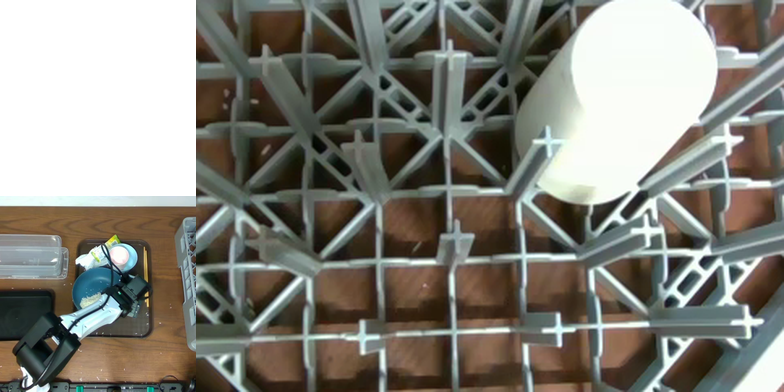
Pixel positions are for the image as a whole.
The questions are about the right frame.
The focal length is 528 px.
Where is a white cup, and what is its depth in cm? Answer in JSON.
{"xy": [619, 98], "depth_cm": 19.5}
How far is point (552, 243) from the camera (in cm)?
29.3
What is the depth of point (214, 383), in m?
0.282
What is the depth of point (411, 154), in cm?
29.3
